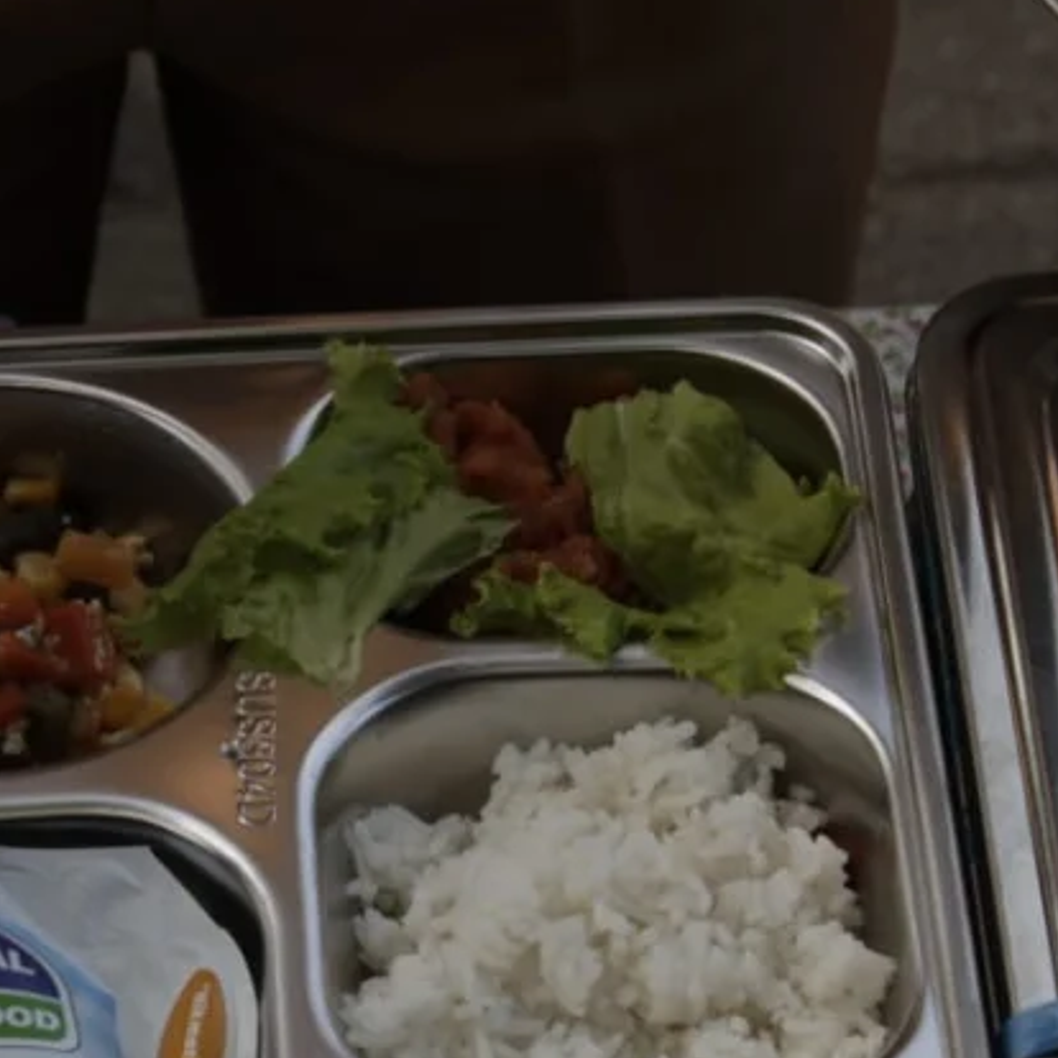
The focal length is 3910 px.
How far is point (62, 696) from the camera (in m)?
0.76
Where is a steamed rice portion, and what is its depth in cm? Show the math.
Position in the image: (617, 939)
Edge pixels: (359, 949), (857, 931)
Size in the image = √((857 - 359)² + (949 - 931)²) = 498 px
Real size ≈ 9.2 cm
Depth = focal length · real size / size in the image = 3910 · 9.2 / 498 = 72.2 cm
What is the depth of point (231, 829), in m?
0.72
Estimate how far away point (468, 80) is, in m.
0.85
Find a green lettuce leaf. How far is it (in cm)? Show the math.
Position in the image: (688, 548)
Edge pixels: (486, 578), (826, 550)
Size in the image = √((826 - 486)² + (578 - 550)²) = 341 px
Real size ≈ 6.6 cm
Depth = focal length · real size / size in the image = 3910 · 6.6 / 341 = 75.7 cm
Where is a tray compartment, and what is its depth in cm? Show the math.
Position in the image: (589, 711)
Edge pixels: (313, 778), (890, 813)
Size in the image = √((890 - 313)² + (813 - 778)²) = 578 px
Real size ≈ 11.1 cm
Depth = focal length · real size / size in the image = 3910 · 11.1 / 578 = 75.1 cm
